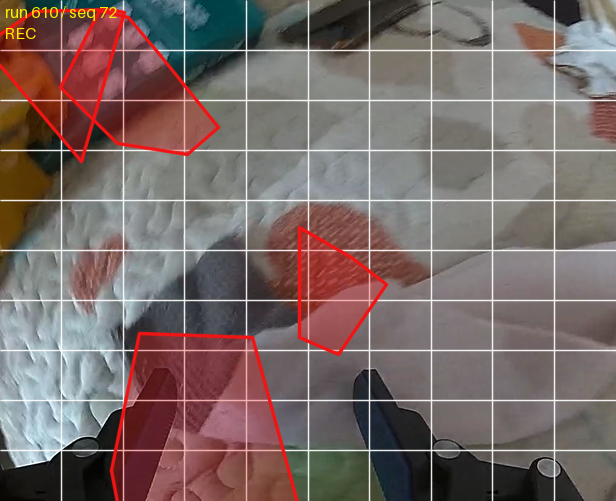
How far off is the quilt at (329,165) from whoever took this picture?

208 millimetres

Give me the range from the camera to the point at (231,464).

124 millimetres

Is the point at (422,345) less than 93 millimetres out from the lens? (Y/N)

N

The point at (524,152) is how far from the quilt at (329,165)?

132 millimetres

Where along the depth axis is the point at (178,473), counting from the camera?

123 millimetres

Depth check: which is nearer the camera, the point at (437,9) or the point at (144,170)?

The point at (144,170)

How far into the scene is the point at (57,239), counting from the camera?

198 millimetres

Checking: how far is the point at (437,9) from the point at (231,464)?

436 millimetres

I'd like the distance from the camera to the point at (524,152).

208 millimetres

